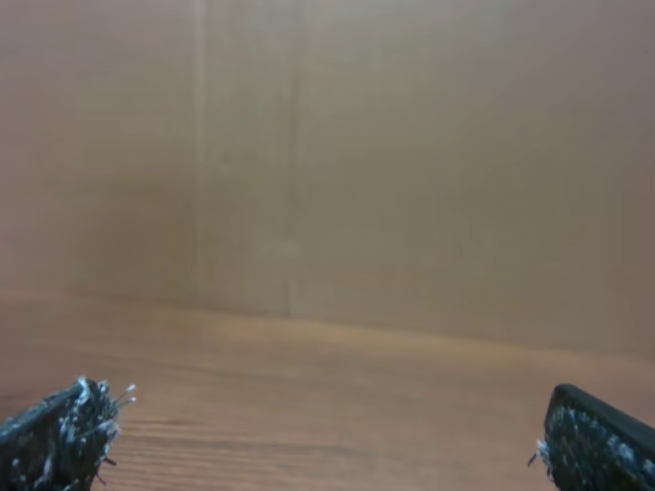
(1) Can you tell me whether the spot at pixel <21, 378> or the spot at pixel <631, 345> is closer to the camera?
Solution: The spot at pixel <21, 378>
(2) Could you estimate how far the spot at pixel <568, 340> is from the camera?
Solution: 609 millimeters
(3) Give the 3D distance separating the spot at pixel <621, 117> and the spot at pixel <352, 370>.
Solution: 447 millimeters
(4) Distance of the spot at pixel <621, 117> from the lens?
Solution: 527 millimeters
